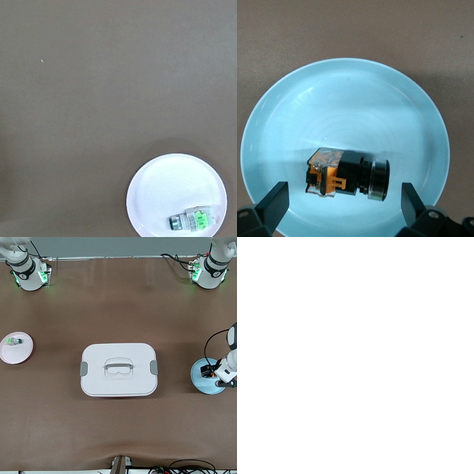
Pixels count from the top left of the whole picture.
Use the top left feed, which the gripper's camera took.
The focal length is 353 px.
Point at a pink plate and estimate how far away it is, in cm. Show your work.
Position in the image: (156, 189)
Edge pixels: (126, 202), (227, 202)
Size in the image = 227 - 126 = 101 px
True size ≈ 18.6 cm
Depth = focal length × true size / size in the image = 353 × 18.6 / 101 = 65.0 cm
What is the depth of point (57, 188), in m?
0.662
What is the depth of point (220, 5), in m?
0.619
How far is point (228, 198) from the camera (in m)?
0.659
